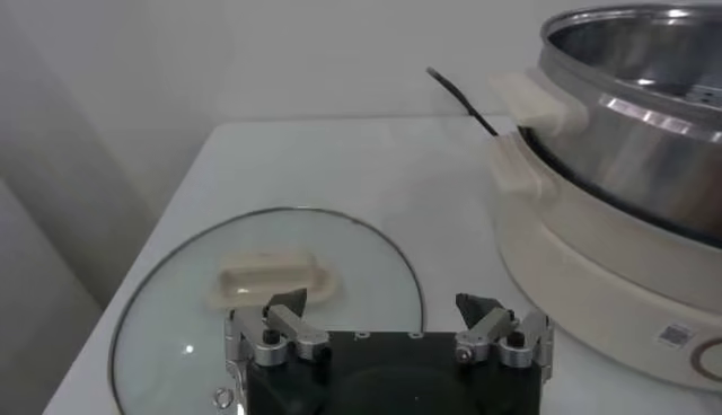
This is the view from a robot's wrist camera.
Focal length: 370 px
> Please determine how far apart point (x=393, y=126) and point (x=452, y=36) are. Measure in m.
0.164 m
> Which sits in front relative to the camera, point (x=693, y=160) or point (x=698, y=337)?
point (x=693, y=160)
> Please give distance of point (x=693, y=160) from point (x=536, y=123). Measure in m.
0.084 m
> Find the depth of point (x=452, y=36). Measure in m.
0.571 m
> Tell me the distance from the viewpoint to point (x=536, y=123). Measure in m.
0.242 m
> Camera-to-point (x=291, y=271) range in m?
0.321 m
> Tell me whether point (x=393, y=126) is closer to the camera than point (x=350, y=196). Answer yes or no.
no
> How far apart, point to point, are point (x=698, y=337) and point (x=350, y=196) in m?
0.350 m
